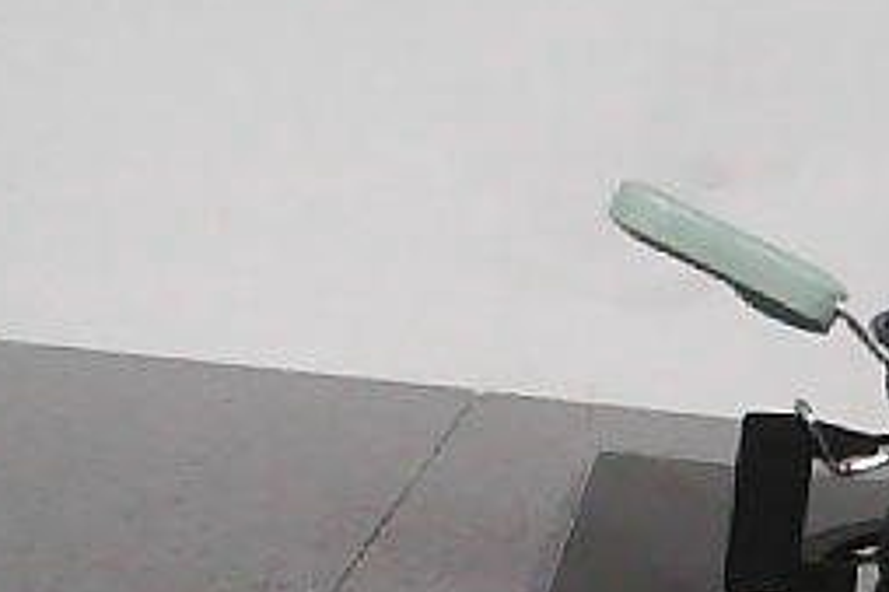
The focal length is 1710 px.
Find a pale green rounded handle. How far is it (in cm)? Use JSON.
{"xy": [775, 281], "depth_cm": 37.8}
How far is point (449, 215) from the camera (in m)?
0.724
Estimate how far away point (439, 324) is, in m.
0.738
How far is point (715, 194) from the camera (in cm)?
71.8
